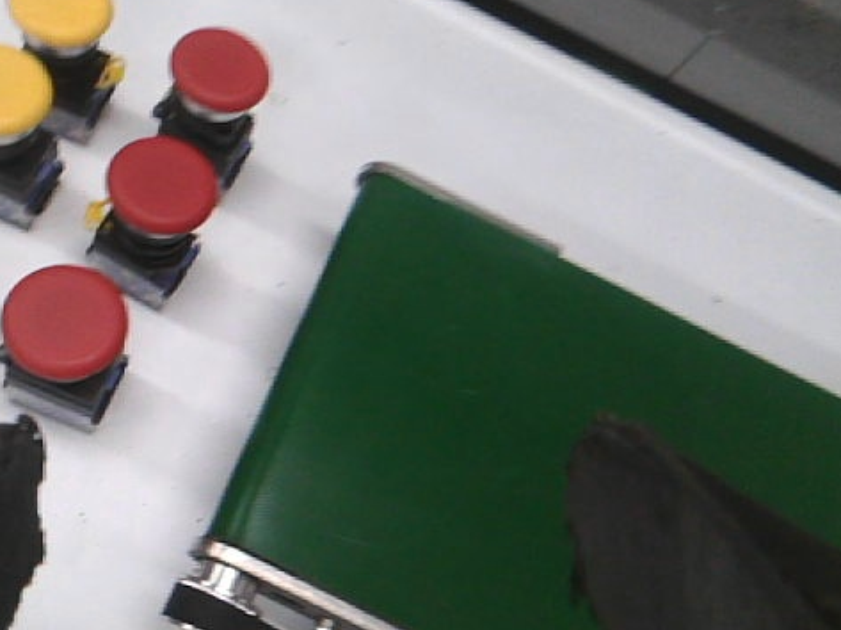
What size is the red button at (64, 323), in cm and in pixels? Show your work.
True size ≈ 3.6 cm
Edges: (2, 323), (127, 323)
Size in the image = 127 - 2 = 125 px
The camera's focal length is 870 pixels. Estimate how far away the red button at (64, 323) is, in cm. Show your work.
Depth = focal length * true size / size in the image = 870 * 3.6 / 125 = 25.1 cm
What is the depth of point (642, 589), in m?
0.097
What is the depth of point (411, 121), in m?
0.428
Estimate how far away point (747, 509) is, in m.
0.084
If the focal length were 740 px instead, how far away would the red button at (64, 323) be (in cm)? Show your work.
Depth = focal length * true size / size in the image = 740 * 3.6 / 125 = 21.3 cm
